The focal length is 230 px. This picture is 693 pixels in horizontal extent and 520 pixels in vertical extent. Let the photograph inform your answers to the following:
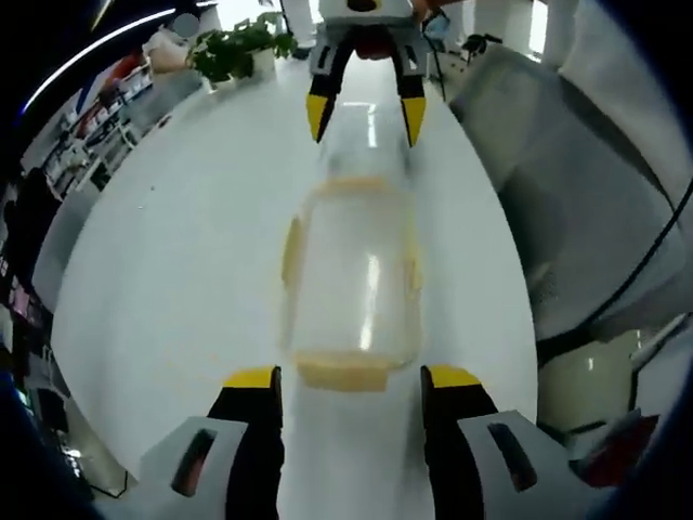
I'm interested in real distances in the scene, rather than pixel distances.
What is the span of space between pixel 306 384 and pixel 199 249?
19.9 centimetres

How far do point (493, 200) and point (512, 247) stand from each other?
6.4cm

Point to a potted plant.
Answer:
[240, 50]

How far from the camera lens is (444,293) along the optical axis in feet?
0.605

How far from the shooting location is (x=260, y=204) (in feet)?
0.833

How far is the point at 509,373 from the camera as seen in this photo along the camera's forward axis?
0.144 meters

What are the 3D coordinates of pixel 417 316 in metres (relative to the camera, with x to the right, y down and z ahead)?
(0.053, 0.045, 0.177)

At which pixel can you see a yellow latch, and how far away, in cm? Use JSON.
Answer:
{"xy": [345, 371], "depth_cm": 16.3}

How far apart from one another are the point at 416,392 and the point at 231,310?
7.02 inches

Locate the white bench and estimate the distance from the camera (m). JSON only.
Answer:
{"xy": [173, 270], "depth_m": 0.225}

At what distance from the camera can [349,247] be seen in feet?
0.700

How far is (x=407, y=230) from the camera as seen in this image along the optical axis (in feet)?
0.710

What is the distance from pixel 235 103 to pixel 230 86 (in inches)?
13.27

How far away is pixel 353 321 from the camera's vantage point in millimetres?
181

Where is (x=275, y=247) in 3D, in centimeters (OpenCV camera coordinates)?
(-7.7, -1.4, 22.2)

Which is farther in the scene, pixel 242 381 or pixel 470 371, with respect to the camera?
pixel 470 371

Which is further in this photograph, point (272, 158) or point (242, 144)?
point (242, 144)

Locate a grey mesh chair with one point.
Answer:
[563, 206]

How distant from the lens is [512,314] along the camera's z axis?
167mm

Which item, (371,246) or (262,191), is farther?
(262,191)

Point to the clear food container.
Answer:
(353, 282)

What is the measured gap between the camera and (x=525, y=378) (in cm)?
13.8
